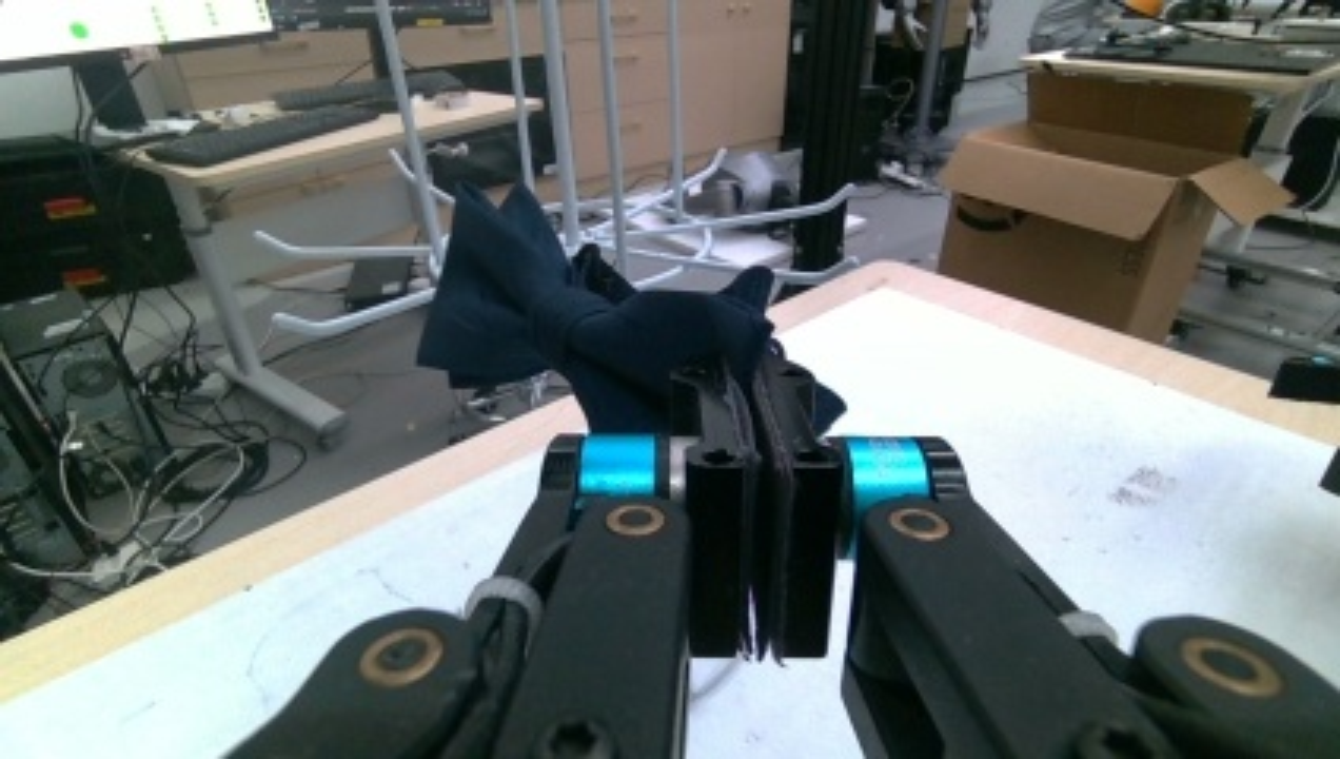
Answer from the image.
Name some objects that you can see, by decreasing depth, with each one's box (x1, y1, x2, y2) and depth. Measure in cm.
black computer tower: [872, 32, 970, 133]; 344.5 cm
beige drawer cabinet: [155, 0, 790, 183]; 316.3 cm
wooden desk: [136, 92, 515, 440]; 167.1 cm
black keyboard: [272, 70, 465, 111]; 159.3 cm
cardboard box: [939, 73, 1289, 342]; 149.9 cm
black computer tower: [0, 291, 168, 500]; 130.0 cm
black computer tower: [0, 351, 92, 569]; 118.3 cm
black keyboard: [145, 108, 379, 168]; 118.2 cm
wooden desk: [0, 262, 1340, 756]; 44.4 cm

